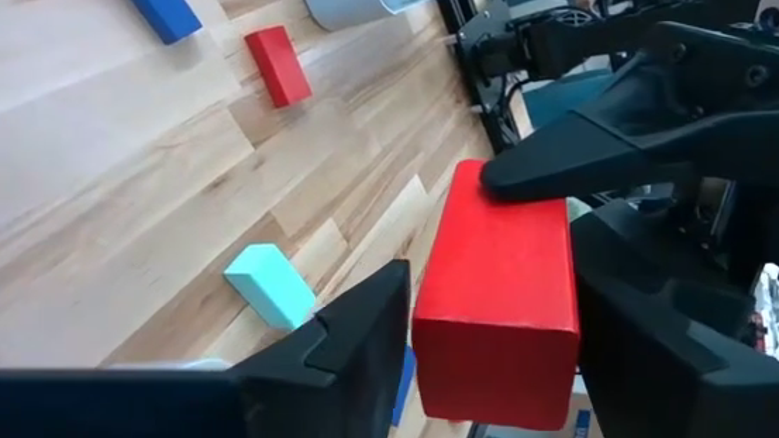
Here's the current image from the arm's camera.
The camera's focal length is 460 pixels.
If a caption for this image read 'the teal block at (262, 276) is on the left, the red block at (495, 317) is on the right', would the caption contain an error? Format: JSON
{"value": "no"}
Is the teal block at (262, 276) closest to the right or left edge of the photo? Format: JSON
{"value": "left"}
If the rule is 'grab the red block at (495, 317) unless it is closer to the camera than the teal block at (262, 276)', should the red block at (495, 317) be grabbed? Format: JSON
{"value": "no"}
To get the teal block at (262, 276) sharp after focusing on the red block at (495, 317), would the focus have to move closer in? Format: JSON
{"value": "no"}
